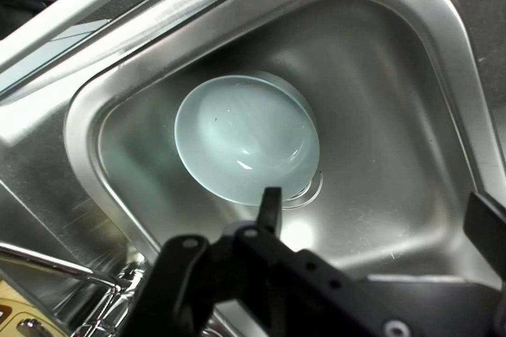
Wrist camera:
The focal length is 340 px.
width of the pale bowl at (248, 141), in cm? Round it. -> 18 centimetres
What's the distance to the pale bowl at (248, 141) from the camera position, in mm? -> 477 millimetres
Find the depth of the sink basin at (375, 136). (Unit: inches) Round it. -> 18 inches
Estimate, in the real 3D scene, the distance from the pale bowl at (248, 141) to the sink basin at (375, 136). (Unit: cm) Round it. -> 17 centimetres
